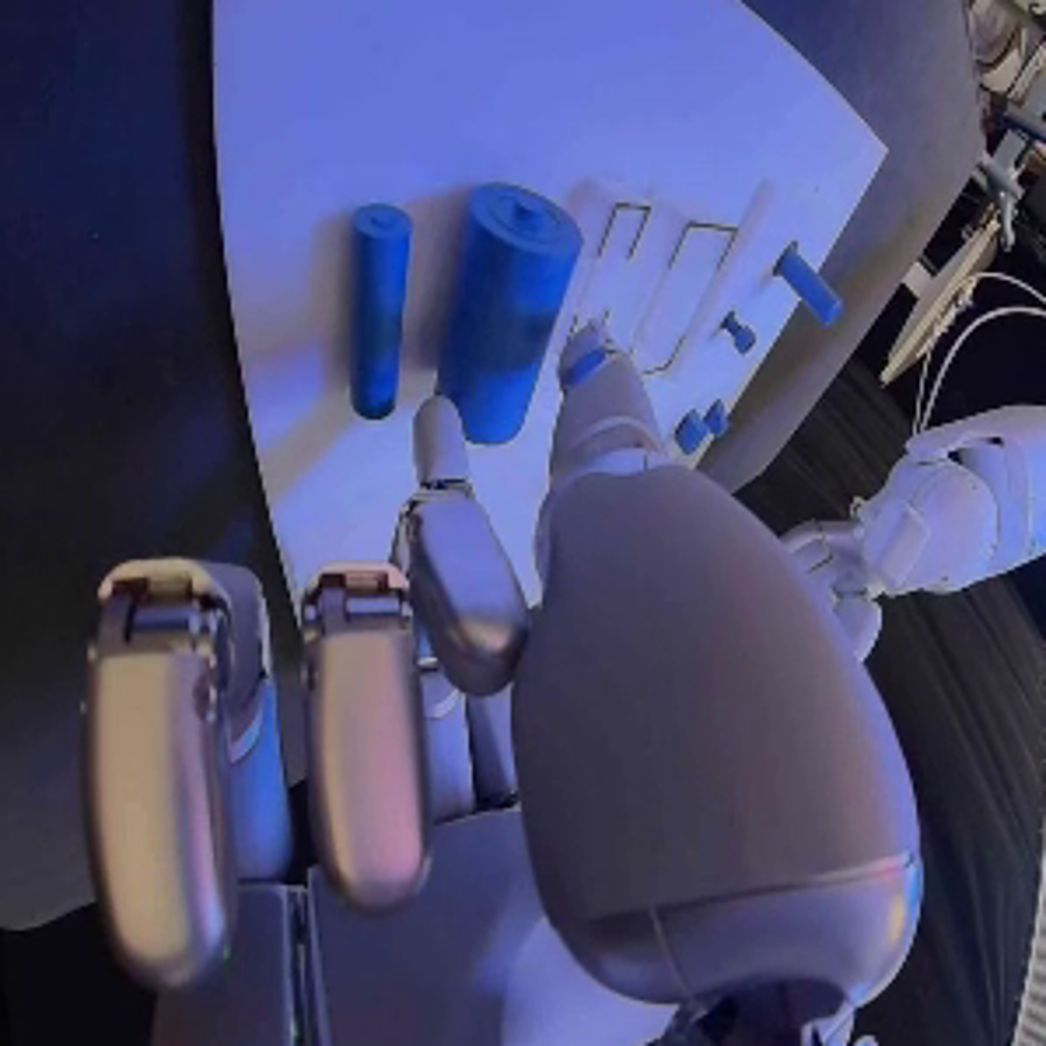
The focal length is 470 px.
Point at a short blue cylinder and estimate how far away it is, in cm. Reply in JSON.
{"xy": [523, 250], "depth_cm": 10.6}
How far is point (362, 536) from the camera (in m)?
0.192
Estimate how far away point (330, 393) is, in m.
0.133
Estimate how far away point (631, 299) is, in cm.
17.4
